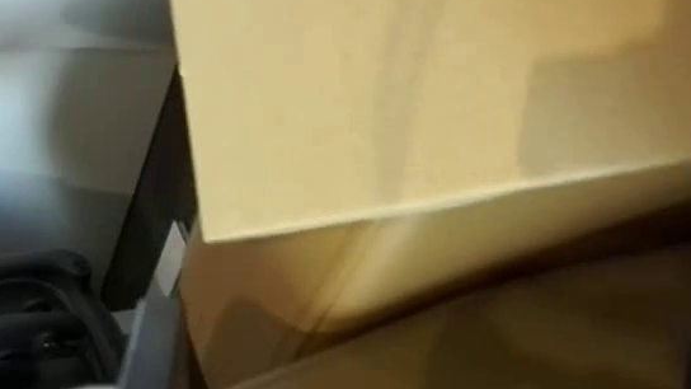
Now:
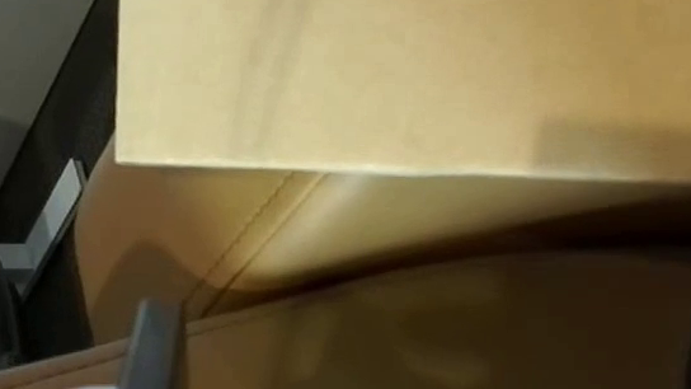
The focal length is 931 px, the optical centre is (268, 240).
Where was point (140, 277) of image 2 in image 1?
[238, 331]
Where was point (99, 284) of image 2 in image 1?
[206, 340]
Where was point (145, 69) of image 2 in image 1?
[215, 153]
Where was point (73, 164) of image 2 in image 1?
[176, 225]
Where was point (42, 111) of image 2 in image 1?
[141, 179]
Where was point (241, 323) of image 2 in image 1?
[327, 361]
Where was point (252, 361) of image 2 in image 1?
out of view
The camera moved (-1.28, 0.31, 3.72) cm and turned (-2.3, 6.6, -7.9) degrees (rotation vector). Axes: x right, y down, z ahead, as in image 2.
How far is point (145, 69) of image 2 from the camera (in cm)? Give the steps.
In image 1: (215, 153)
Lens distortion: small
With the camera's turn undone = (215, 153) rotated by (2.3, -6.6, 7.9) degrees = (121, 100)
Disparity in y = 100 - 69 = 31 px
Pixels from centre = 100 - 240 = -140 px
Depth = (focal length * move down - pixels from centre * move ahead) / disparity = (931 * 0.31 - (-140) * 3.72) / 31 = (288.61 - (-520.8)) / 31 = 809.41 / 31 = 26.1 cm
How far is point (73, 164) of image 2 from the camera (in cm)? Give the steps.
In image 1: (176, 225)
Lens distortion: small
With the camera's turn undone = (176, 225) rotated by (2.3, -6.6, 7.9) degrees = (72, 167)
Disparity in y = 167 - 164 = 3 px, too small to triangulate
Depth by eye ~ 192.9 cm
